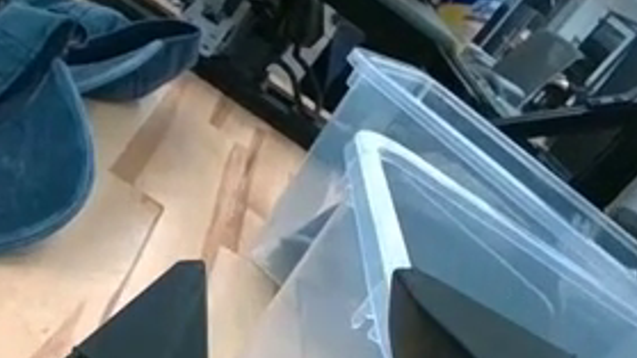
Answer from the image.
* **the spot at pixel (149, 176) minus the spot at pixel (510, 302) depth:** 6.2 cm
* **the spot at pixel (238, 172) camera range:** 41.6 cm
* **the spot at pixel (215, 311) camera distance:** 31.1 cm
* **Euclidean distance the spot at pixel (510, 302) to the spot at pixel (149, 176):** 17.6 cm
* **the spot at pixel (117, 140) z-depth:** 36.5 cm
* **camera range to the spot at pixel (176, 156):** 38.8 cm
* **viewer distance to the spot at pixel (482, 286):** 29.6 cm
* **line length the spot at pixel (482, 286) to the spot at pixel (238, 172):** 16.9 cm
